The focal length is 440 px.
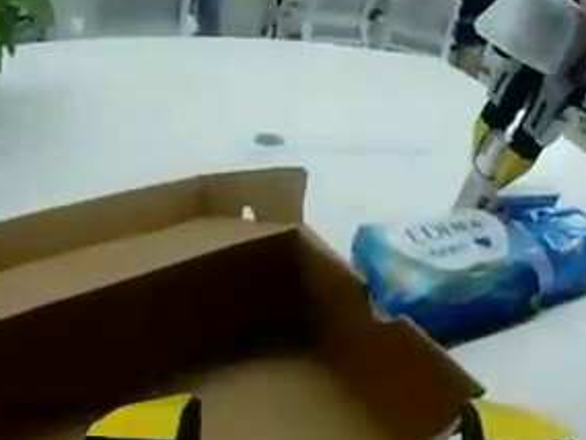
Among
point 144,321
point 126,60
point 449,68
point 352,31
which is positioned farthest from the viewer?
point 352,31

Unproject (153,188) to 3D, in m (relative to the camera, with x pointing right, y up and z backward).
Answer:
(-0.123, 0.028, -0.369)

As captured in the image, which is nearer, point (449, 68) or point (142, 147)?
point (142, 147)

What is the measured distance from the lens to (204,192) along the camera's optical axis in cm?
39.3

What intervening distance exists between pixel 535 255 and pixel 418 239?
116mm

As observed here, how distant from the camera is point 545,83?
305 millimetres

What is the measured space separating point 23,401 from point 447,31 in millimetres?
3250

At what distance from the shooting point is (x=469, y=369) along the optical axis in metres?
0.303

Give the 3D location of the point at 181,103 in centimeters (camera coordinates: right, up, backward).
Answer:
(-17.0, 17.6, -63.5)

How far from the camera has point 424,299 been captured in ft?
0.968

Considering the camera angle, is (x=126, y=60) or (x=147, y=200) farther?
(x=126, y=60)

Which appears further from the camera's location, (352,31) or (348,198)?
(352,31)

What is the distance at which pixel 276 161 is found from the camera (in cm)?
52.4

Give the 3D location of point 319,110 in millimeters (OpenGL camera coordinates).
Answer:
(42, 177, -687)

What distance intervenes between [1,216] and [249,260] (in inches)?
11.33

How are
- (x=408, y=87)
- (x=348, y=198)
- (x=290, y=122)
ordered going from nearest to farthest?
(x=348, y=198) → (x=290, y=122) → (x=408, y=87)

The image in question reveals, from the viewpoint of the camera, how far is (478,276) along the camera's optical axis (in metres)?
0.308

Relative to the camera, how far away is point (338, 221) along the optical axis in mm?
442

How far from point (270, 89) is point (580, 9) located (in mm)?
549

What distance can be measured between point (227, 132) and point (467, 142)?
393mm

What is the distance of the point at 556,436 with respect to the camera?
0.080 meters

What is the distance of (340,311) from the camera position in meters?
0.258

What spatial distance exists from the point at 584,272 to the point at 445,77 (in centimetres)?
79.5
